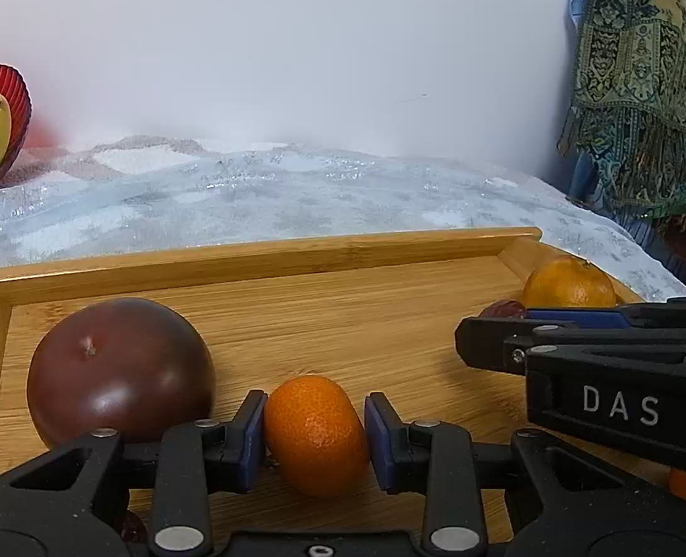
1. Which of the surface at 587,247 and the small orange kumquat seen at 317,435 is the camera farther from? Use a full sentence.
As for the surface at 587,247 and the small orange kumquat seen at 317,435, the farther away is the surface at 587,247.
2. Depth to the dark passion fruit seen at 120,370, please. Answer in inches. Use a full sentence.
From the lens, the dark passion fruit seen at 120,370 is about 5.0 in away.
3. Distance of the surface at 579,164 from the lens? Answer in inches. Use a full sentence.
Looking through the camera, the surface at 579,164 is about 24.0 in away.
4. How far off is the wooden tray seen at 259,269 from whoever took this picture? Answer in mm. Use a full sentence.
The wooden tray seen at 259,269 sits 244 mm from the camera.
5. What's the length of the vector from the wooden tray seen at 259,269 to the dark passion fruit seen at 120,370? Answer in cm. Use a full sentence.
Going straight from the wooden tray seen at 259,269 to the dark passion fruit seen at 120,370 covers 12.4 cm.
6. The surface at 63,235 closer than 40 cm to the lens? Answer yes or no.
Yes
